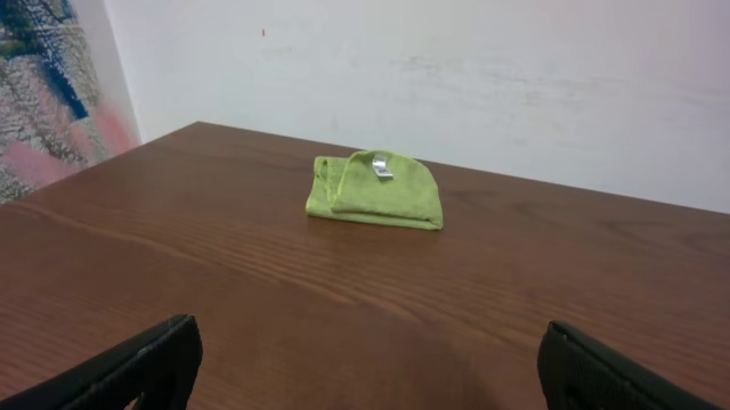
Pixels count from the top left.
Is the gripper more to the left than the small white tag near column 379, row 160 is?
yes
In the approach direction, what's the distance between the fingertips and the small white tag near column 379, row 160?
405 mm
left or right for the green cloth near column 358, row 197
left
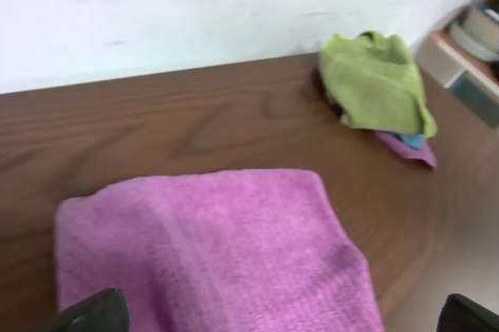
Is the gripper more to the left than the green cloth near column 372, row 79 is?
yes
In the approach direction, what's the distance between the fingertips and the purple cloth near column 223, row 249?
153 mm
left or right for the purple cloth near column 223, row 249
left
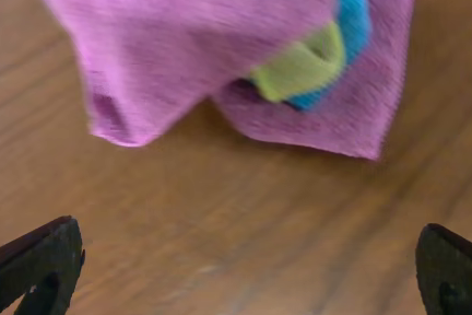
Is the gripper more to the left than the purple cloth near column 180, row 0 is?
no
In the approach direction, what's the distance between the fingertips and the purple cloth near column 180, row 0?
68 mm
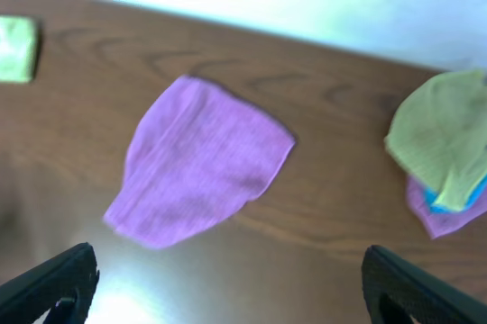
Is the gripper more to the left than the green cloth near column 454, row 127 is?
yes
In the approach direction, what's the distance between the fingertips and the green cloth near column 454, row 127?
305 mm
